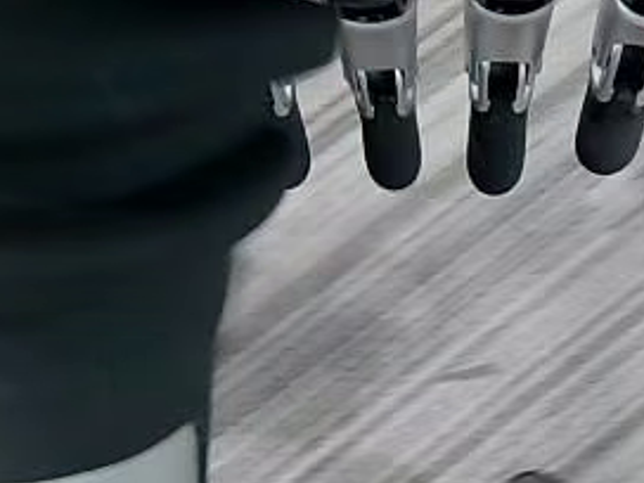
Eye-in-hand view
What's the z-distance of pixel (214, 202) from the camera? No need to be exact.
roughly 64 mm
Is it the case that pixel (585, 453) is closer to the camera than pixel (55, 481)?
no
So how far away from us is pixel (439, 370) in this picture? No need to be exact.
roughly 621 mm
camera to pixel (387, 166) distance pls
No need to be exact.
roughly 201 mm
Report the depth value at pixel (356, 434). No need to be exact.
roughly 616 mm
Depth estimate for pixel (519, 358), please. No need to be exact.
roughly 606 mm
